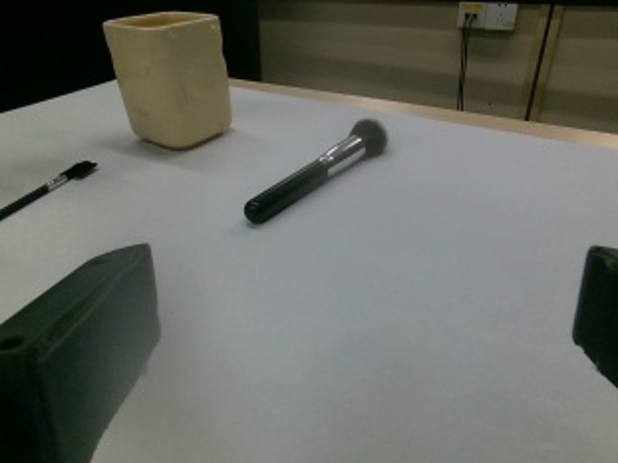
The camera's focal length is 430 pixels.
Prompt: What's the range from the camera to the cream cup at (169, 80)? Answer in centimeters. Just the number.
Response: 37.3

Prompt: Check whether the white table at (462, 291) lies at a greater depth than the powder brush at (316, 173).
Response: No

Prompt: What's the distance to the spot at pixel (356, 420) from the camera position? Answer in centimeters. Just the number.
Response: 17.5

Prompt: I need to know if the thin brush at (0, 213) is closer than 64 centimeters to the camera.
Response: Yes

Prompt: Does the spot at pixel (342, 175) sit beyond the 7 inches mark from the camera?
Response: Yes

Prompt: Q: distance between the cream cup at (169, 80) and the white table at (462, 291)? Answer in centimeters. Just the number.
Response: 29.5

